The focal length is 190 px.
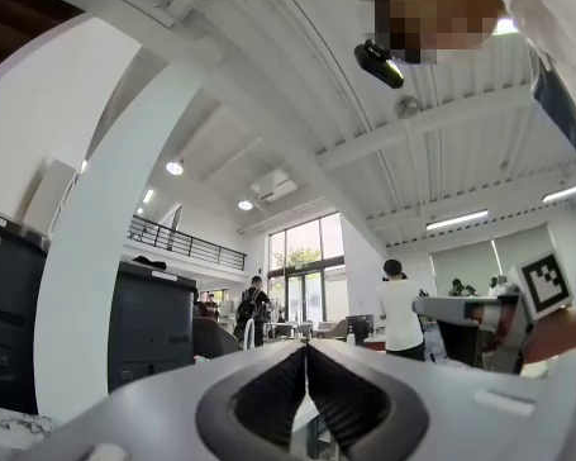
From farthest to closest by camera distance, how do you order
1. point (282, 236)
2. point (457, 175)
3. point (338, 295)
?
point (282, 236) > point (338, 295) > point (457, 175)

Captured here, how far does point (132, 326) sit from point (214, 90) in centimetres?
156.3

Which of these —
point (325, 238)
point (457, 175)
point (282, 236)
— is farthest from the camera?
point (282, 236)

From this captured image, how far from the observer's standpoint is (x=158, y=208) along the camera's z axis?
6300 mm

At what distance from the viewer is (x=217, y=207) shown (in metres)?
7.437

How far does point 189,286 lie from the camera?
918mm

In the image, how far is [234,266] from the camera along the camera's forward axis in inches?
291.44

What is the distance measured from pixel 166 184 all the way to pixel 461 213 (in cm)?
821.4

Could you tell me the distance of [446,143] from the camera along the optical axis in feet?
5.784

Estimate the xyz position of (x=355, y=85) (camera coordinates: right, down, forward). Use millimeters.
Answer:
(556, -1260, 1389)

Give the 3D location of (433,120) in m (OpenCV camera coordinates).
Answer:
(1.335, -1.058, 1.393)

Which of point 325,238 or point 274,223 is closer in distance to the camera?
point 325,238

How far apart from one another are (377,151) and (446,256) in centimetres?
407.2

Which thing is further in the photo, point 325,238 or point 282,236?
point 282,236

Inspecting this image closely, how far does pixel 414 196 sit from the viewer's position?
2775 millimetres

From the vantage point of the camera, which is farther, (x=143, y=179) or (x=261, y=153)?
(x=261, y=153)

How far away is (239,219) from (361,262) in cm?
541.2

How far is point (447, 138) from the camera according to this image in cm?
169.5

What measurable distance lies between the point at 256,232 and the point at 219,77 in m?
7.033

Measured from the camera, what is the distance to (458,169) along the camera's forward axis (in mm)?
2069

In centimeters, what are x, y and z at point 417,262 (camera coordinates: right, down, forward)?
(341.7, 80.8, 438.0)

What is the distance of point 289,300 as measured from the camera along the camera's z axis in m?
6.299

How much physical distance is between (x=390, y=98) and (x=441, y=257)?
14.972ft
